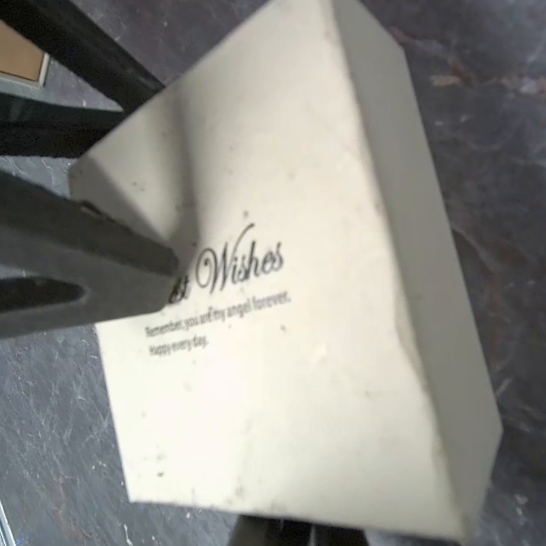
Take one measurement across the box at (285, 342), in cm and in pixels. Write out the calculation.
Real size: about 7.9 cm
Edge pixels: (213, 50), (330, 523)
Apparent size = sqrt((330 - 213)^2 + (523 - 50)^2) = 487 px
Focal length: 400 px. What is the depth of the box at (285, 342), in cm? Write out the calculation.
Distance = focal length * real size / apparent size = 400 * 7.9 / 487 = 6.5 cm
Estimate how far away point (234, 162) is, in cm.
7.1
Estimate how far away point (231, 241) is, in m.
0.073
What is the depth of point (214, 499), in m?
0.080
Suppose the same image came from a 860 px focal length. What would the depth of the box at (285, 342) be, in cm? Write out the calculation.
Distance = focal length * real size / apparent size = 860 * 7.9 / 487 = 14.0 cm
